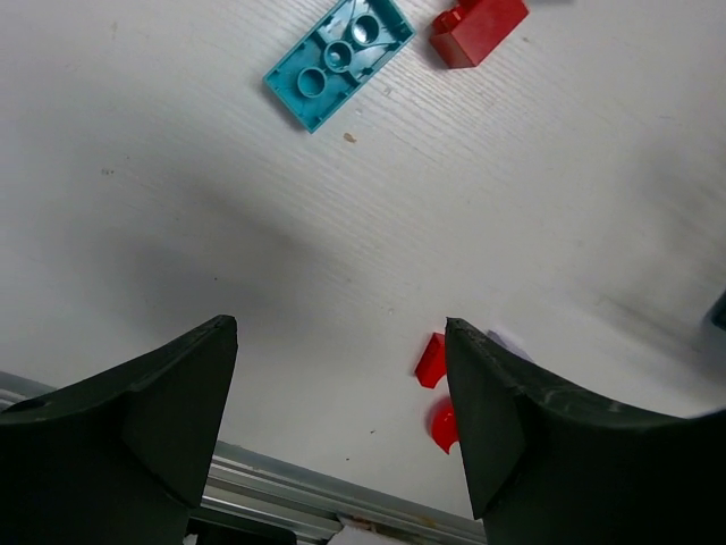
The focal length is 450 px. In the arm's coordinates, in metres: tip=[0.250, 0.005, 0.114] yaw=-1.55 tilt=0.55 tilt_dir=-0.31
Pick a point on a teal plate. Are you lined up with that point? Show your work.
Teal plate: pixel (339, 56)
Spot straight below the gripper: (309, 238)
Offset right in the image ≈ 0.016 m
Offset up in the image ≈ 0.090 m
Image right, in the arm's axes = (cos(yaw), sin(yaw)) = (cos(-1.55), sin(-1.55)) = (0.021, -1.000)
Image up, in the arm's axes = (-sin(yaw), cos(yaw)) = (1.000, 0.021)
Move = offset right × image right + offset up × image up = 0.016 × (0.021, -1.000) + 0.090 × (1.000, 0.021) = (0.090, -0.014) m
Target = tip + move = (0.250, 0.005) + (0.090, -0.014) = (0.340, -0.009) m
Distance to move = √(0.090² + (-0.014)²) = 0.091 m
Lined up (within 0.02 m)? 0.091 ≥ 0.02, so no
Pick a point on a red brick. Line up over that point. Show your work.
Red brick: pixel (479, 25)
Spot straight below the gripper: (309, 238)
Offset right in the image ≈ 0.073 m
Offset up in the image ≈ 0.102 m
Image right, in the arm's axes = (cos(yaw), sin(yaw)) = (cos(-1.55), sin(-1.55)) = (0.021, -1.000)
Image up, in the arm's axes = (-sin(yaw), cos(yaw)) = (1.000, 0.021)
Move = offset right × image right + offset up × image up = 0.073 × (0.021, -1.000) + 0.102 × (1.000, 0.021) = (0.104, -0.071) m
Target = tip + move = (0.250, 0.005) + (0.104, -0.071) = (0.354, -0.066) m
Distance to move = √(0.104² + (-0.071)²) = 0.126 m
Already lined up (within 0.02 m)? 0.126 ≥ 0.02, so no
